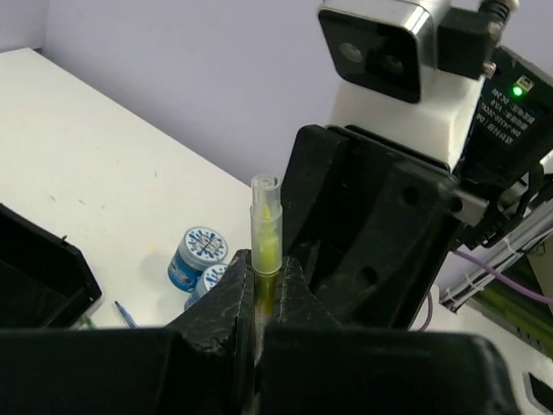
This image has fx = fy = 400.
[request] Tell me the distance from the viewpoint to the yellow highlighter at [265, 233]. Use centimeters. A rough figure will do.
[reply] ~11 cm.
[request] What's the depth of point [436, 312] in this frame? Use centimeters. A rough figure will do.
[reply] ~80 cm.
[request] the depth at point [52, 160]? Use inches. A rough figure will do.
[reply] ~24 in.
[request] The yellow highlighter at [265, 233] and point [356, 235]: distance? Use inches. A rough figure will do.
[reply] ~3 in.
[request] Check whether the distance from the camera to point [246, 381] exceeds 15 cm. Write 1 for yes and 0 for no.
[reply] 0
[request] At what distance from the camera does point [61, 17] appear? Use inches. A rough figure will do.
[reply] ~31 in.
